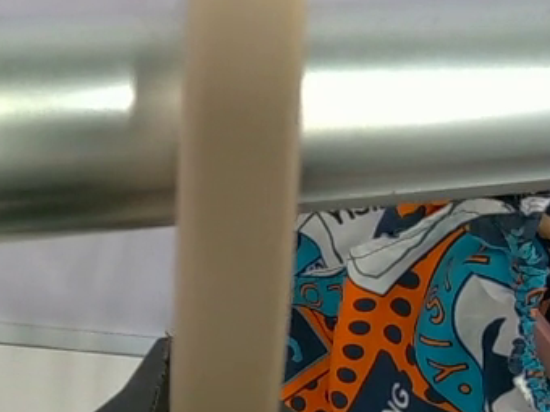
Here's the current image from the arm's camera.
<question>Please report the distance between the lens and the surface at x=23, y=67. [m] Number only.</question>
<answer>0.066</answer>
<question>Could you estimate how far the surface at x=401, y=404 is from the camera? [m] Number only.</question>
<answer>0.372</answer>
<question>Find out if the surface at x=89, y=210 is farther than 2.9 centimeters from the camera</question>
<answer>yep</answer>
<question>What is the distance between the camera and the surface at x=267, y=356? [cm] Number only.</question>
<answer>6.0</answer>
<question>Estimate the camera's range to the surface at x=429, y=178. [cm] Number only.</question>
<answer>7.8</answer>
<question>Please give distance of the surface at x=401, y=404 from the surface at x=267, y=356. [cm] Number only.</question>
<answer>33.7</answer>
